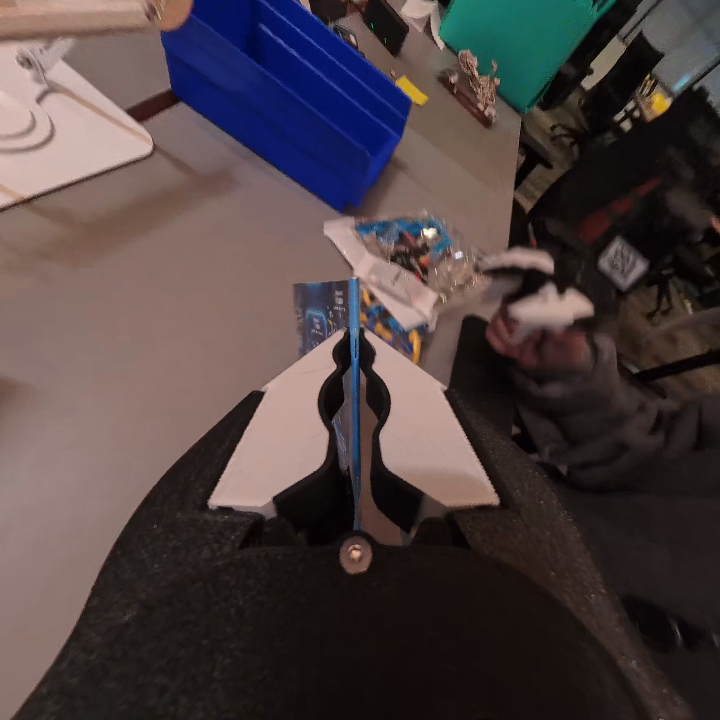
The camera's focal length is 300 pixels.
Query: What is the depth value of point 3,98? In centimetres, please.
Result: 29.1 centimeters
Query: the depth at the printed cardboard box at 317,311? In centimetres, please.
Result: 17.4 centimeters
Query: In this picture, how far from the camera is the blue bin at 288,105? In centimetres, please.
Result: 35.6 centimeters
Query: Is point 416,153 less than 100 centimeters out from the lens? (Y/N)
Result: Y
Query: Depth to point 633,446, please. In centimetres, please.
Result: 37.2 centimeters
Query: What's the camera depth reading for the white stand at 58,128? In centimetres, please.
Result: 31.1 centimeters
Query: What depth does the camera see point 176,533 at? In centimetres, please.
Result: 5.8 centimeters
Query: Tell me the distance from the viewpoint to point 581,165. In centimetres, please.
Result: 116.4 centimeters
